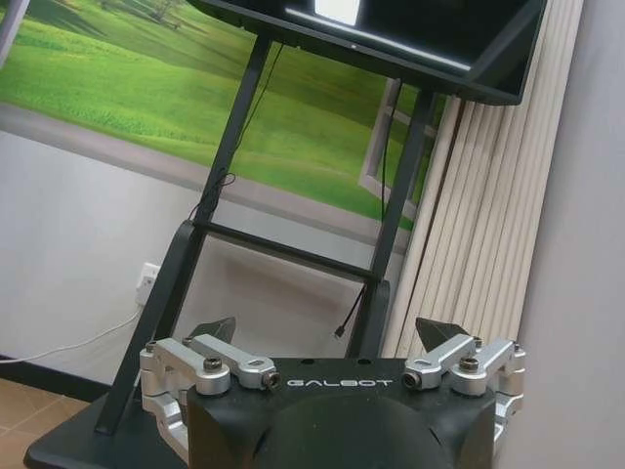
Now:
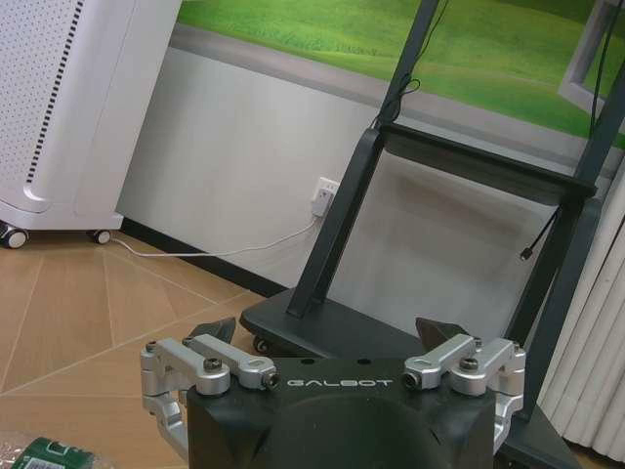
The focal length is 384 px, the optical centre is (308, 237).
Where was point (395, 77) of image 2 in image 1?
[213, 168]
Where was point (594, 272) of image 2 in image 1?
[394, 341]
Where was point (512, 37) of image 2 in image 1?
[318, 134]
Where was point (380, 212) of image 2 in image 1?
[209, 296]
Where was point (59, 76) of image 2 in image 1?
out of view
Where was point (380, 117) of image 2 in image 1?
[200, 206]
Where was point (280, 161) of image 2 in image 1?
[100, 247]
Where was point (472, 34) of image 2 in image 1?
[285, 129]
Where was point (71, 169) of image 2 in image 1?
out of view
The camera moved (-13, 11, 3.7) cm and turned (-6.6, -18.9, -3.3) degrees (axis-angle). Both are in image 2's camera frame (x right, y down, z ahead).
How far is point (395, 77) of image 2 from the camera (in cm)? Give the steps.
Match in image 1: (213, 168)
Lens distortion: small
Without the rotation = (213, 168) rotated by (6.6, 18.9, 3.3) degrees = (346, 121)
Disparity in x = 346 - 395 = -49 px
Pixels from centre = 346 - 308 = 38 px
Depth = (focal length · move right - pixels from centre · move ahead) / disparity = (384 · (-13) - 38 · 3.7) / (-49) = (-4992 - 140.6) / (-49) = -5132.6 / (-49) = 104.7 cm
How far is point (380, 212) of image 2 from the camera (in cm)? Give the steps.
Match in image 1: (209, 296)
Lens distortion: small
Without the rotation = (209, 296) rotated by (6.6, 18.9, 3.3) degrees = (336, 248)
Disparity in x = 336 - 380 = -44 px
Pixels from centre = 336 - 308 = 28 px
Depth = (focal length · move right - pixels from centre · move ahead) / disparity = (384 · (-13) - 28 · 3.7) / (-44) = (-4992 - 103.6) / (-44) = -5095.6 / (-44) = 115.8 cm
